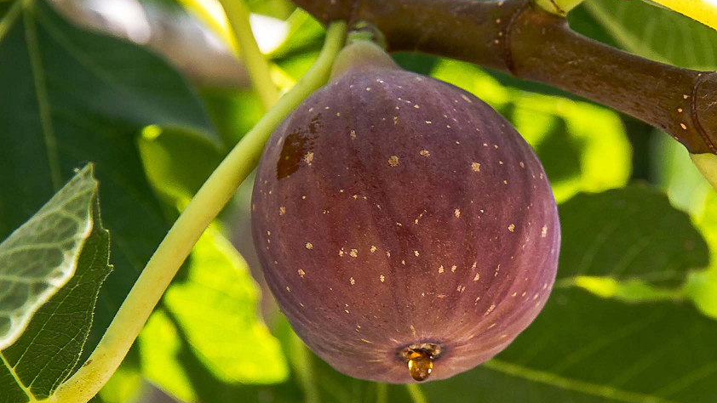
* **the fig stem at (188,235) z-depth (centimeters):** 24.1
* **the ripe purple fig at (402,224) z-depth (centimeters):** 23.0
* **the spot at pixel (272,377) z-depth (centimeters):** 35.9
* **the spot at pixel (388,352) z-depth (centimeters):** 24.2
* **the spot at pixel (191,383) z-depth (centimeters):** 36.2
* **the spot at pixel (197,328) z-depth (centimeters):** 35.7
